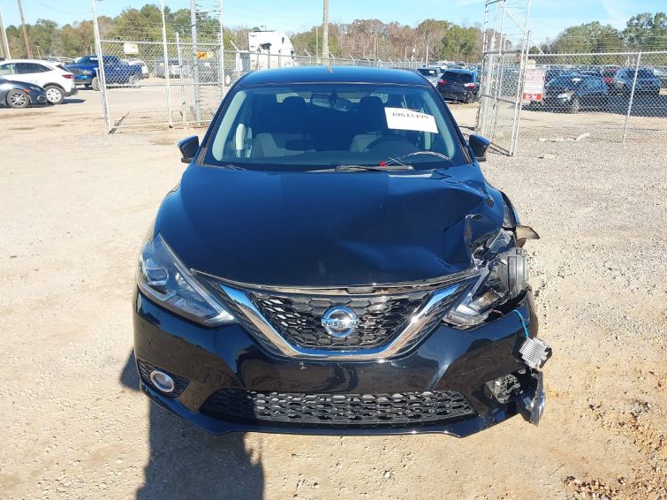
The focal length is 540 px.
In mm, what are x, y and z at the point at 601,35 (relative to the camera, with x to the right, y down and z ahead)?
(18439, -14751, 36906)

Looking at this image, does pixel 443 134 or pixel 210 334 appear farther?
pixel 443 134

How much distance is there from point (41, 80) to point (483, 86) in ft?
56.0

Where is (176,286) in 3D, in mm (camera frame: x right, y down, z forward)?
(-651, 152, 2255)

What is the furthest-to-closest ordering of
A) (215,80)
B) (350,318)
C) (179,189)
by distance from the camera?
(215,80), (179,189), (350,318)

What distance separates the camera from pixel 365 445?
2.70 m

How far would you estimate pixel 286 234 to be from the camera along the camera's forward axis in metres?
2.35

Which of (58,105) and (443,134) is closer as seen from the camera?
(443,134)

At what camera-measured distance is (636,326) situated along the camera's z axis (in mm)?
3819

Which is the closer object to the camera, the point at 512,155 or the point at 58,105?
the point at 512,155

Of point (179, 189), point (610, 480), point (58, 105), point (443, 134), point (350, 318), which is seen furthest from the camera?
point (58, 105)

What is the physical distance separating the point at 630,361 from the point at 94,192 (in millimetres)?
6881

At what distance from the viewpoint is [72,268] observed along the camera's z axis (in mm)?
4882

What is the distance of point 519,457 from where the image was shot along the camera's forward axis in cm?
259

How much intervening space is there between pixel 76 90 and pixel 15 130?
882 centimetres

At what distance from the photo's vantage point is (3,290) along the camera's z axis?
4.43 meters

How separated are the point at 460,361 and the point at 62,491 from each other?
1.82 m

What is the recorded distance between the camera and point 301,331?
2073 mm

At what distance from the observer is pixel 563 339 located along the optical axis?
366cm

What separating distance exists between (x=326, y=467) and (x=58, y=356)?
1970 millimetres

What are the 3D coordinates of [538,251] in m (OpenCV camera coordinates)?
(2.03, 0.01, 5.29)

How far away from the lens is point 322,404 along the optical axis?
7.14 feet

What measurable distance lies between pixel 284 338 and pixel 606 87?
25.0 m
